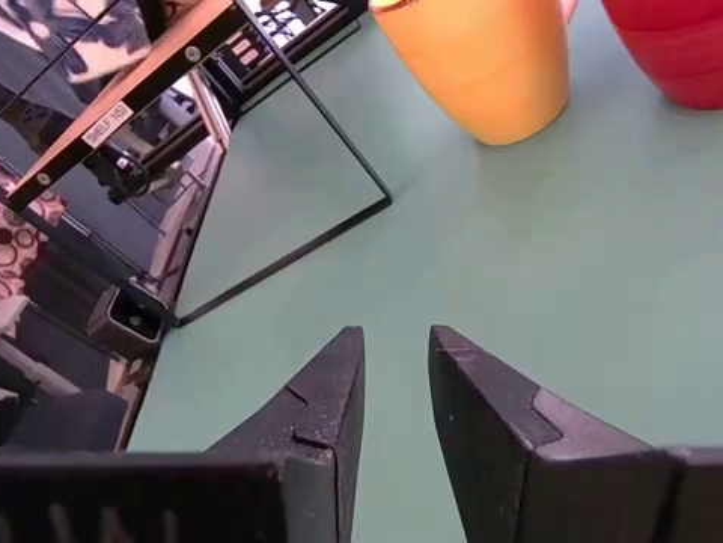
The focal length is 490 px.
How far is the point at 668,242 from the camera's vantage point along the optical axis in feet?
0.601

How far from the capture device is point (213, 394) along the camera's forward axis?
0.303 m

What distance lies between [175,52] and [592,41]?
24.3 centimetres

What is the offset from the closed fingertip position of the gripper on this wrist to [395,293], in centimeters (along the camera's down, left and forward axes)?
(-0.7, -0.8, 15.0)

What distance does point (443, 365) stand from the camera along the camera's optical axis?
97mm

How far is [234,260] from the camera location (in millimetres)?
412

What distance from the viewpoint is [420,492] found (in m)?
0.179

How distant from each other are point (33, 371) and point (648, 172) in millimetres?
1491

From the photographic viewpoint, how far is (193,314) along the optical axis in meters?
0.387

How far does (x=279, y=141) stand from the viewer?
53.6cm

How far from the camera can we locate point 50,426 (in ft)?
3.776

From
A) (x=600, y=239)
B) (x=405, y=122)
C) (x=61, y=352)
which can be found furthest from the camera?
(x=61, y=352)

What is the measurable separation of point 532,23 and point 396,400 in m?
0.184

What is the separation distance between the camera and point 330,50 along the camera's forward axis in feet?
2.126

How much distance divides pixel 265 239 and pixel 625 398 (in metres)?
0.300

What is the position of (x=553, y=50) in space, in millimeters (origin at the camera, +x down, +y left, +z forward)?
(-110, -96, 244)

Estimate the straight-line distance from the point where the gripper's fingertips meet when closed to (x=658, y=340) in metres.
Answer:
0.104

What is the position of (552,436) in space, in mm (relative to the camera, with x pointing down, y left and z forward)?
(21, -24, 61)

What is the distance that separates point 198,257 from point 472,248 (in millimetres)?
309

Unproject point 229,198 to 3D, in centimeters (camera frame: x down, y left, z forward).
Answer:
(-7.7, 13.9, 51.5)

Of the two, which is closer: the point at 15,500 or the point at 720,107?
the point at 15,500

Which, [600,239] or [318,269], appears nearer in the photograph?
[600,239]

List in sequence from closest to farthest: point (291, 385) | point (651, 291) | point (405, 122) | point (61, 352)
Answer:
point (291, 385) → point (651, 291) → point (405, 122) → point (61, 352)

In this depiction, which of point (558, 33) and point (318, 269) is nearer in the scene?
point (558, 33)

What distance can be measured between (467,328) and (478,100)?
121 mm

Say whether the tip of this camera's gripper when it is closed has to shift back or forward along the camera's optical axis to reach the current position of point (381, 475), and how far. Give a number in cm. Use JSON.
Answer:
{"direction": "forward", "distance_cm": 8.5}

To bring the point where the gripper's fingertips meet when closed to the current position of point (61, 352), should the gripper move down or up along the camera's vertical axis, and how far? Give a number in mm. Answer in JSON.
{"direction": "down", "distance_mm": 297}
